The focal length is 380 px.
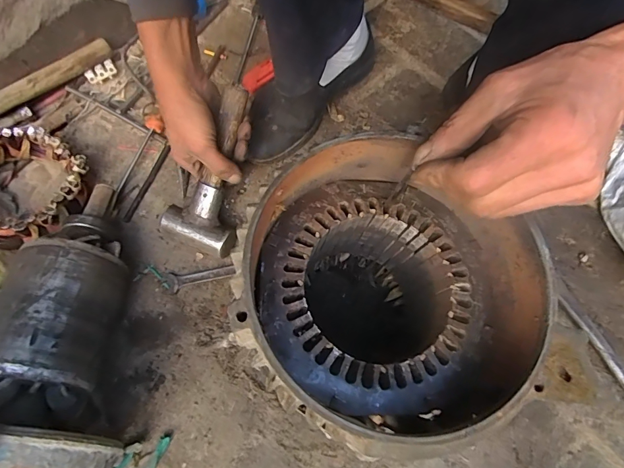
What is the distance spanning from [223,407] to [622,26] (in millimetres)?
468

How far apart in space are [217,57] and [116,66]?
0.156 metres

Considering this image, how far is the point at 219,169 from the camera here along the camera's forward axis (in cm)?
42.2

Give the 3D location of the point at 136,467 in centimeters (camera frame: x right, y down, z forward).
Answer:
(-18.6, 24.7, 39.5)

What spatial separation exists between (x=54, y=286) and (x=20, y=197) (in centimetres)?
24.6

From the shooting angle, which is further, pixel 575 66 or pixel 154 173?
pixel 154 173

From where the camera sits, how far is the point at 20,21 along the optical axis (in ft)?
1.607

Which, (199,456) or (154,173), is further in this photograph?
(154,173)

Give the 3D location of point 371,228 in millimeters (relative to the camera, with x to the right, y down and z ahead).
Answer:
(53, -5, 336)

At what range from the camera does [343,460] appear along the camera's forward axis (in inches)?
15.90

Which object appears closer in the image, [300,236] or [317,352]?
[317,352]

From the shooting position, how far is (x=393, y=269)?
1.293 feet

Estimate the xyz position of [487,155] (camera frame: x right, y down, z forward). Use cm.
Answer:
(9.5, -4.3, 20.6)

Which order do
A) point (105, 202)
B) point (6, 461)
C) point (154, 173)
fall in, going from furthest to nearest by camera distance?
point (154, 173), point (105, 202), point (6, 461)

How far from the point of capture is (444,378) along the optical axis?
0.273m

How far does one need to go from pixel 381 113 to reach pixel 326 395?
1.443 ft

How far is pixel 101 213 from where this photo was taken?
1.503 feet

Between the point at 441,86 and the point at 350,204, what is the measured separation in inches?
15.34

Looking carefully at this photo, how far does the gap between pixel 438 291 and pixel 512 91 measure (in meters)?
0.161

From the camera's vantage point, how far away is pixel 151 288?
0.470 meters

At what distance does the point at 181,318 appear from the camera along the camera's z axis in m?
0.458

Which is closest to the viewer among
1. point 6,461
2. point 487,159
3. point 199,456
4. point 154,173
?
point 487,159

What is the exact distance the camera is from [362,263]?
17.55 inches
